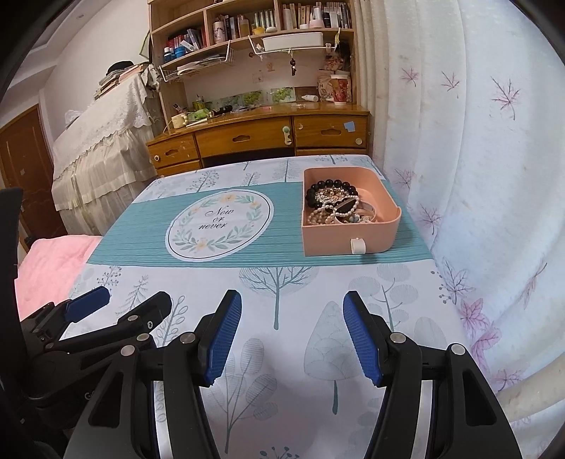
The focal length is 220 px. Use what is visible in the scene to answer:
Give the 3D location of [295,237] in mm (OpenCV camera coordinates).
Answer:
(6, -8, 309)

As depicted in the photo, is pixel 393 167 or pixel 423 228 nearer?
pixel 423 228

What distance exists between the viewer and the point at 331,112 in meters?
0.818

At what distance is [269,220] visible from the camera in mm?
347

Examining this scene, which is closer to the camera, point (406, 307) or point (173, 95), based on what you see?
point (406, 307)

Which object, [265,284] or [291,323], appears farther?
[265,284]

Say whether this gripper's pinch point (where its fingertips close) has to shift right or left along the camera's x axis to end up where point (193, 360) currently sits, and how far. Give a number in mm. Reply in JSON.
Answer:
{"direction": "left", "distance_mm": 38}

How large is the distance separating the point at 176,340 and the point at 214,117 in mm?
1283

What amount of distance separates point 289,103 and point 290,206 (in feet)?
3.373

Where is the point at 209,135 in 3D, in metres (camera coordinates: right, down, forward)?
(-0.408, -0.538, 0.924)

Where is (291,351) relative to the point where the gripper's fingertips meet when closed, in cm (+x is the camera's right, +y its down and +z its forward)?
(-0.1, 6.7, 6.0)

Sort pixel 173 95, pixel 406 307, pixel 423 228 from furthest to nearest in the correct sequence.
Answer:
pixel 173 95, pixel 423 228, pixel 406 307

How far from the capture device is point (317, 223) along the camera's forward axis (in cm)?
32.2

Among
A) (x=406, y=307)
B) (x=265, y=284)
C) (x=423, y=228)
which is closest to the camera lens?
(x=406, y=307)

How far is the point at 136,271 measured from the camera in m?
0.289

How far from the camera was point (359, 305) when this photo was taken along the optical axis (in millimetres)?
101

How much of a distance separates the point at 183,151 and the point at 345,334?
3.824 ft

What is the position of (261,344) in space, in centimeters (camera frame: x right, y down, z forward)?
(-2.9, 10.1, 19.7)

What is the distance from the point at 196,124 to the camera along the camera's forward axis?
3.188 ft

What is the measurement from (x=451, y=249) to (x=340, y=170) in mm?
265

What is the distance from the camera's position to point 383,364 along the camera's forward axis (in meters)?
0.065

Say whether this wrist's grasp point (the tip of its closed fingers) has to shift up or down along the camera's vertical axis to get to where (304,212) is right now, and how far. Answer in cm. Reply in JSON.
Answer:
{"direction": "up", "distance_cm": 7.8}

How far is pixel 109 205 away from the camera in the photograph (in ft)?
3.612

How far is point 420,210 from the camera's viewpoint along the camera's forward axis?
51.2cm

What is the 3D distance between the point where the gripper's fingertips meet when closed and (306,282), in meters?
0.122

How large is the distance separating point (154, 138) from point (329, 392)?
4.547ft

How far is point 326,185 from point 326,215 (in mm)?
83
